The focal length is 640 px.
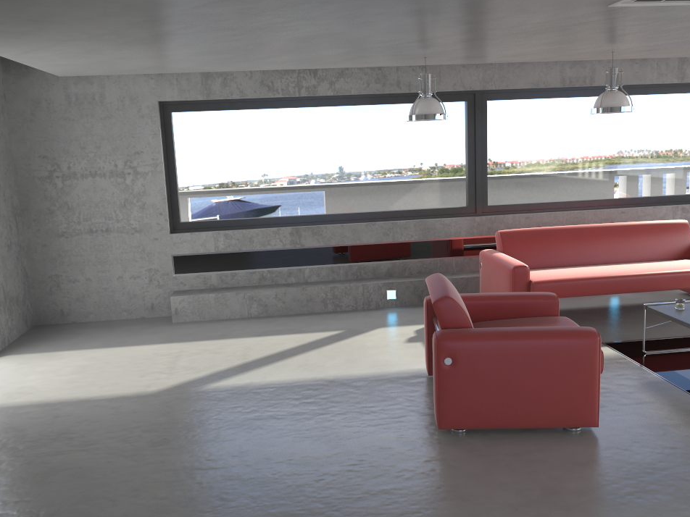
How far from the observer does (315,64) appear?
5953 mm

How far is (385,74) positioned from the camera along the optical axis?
7.36 metres

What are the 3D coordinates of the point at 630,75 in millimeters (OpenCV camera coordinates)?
(3419, -2194, 7679)

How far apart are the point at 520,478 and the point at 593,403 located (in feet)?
2.65

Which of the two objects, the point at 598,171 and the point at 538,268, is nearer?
the point at 538,268

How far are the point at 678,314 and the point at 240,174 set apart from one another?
478 cm

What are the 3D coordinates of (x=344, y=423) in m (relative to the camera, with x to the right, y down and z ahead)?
(0.00, 1.13, 4.41)

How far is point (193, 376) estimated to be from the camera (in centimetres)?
546

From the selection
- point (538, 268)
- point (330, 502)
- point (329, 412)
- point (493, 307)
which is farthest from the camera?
point (538, 268)

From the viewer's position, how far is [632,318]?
659cm

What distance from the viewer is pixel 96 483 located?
12.3ft

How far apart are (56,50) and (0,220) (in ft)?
9.10

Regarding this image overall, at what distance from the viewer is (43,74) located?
22.8 feet

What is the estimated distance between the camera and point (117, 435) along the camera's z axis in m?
4.38

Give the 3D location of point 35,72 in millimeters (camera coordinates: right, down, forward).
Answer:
(-3354, -2021, 6941)

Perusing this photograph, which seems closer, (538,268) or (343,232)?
(538,268)

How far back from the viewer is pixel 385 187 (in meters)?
7.73

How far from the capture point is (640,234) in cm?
715

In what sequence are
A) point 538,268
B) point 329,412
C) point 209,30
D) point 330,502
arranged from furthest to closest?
point 538,268
point 329,412
point 209,30
point 330,502

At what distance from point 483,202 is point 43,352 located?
16.9 ft

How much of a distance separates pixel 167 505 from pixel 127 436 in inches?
40.1

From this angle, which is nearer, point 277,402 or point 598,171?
point 277,402

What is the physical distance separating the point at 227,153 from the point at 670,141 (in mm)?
5464
